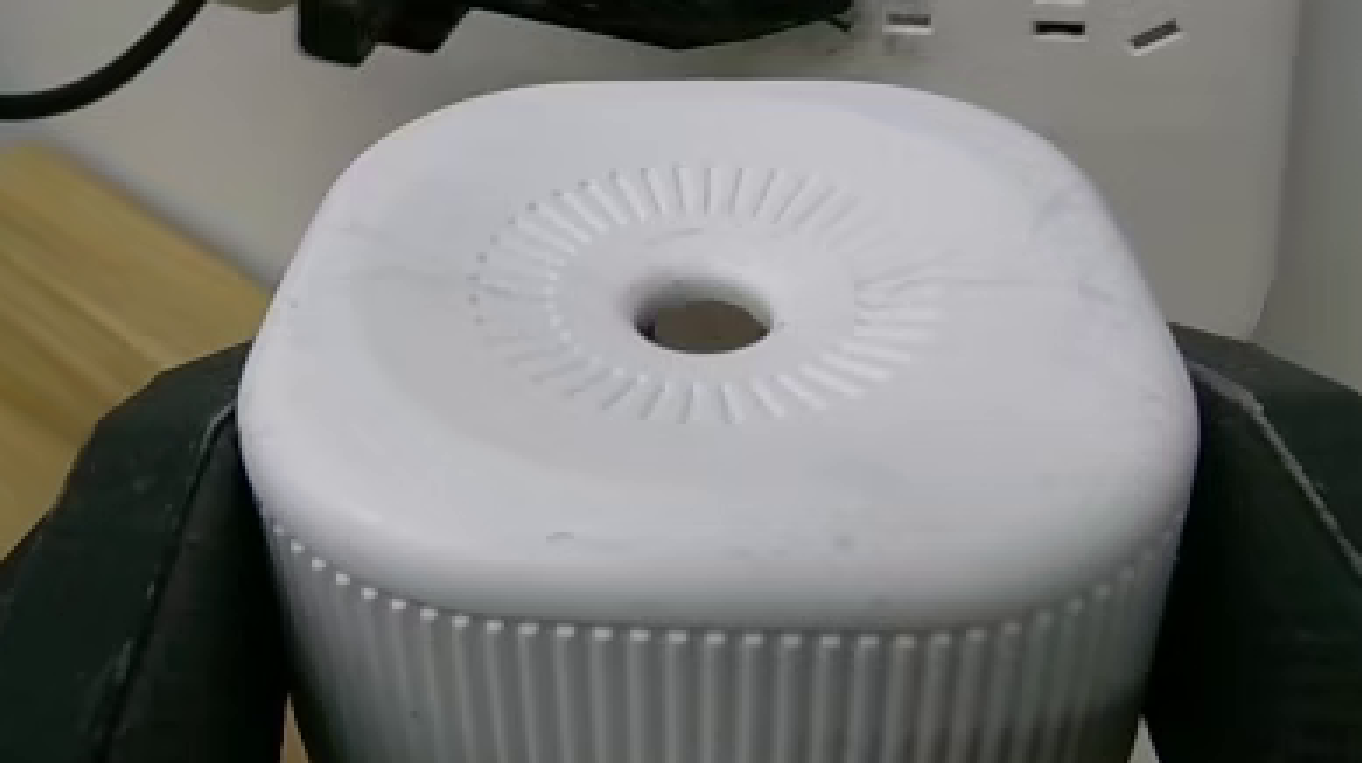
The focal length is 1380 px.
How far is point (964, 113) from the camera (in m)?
0.107
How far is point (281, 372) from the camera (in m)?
0.079
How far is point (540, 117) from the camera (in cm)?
10.7
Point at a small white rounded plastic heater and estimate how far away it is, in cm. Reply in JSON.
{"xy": [719, 442], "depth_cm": 7.2}
